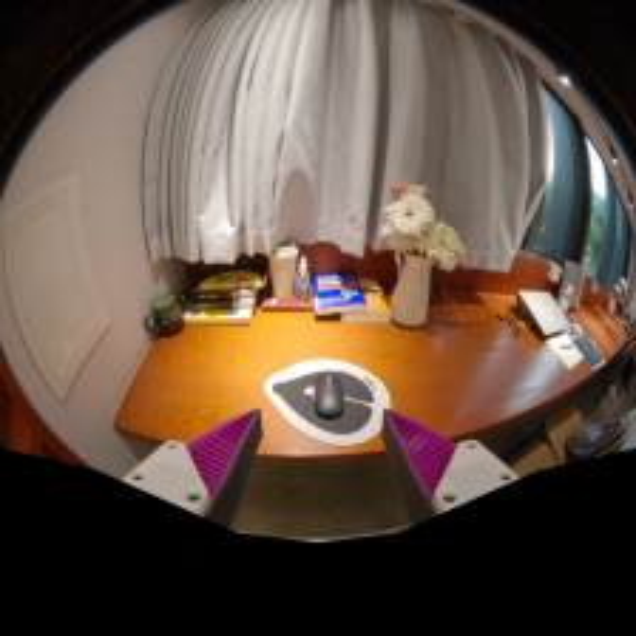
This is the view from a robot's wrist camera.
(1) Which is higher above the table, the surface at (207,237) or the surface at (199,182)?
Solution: The surface at (199,182)
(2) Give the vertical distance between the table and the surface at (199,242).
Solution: 24.9 cm
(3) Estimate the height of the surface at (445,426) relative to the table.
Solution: 0.0 cm
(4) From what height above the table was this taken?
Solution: 42.4 cm
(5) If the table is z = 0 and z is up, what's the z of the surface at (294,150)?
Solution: 46.2 cm
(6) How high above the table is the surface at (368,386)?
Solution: 0.0 cm
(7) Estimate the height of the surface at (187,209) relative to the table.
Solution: 33.5 cm
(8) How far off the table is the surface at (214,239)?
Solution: 25.4 cm
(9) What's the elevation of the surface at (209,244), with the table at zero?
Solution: 24.3 cm
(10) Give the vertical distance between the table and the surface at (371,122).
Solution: 55.2 cm
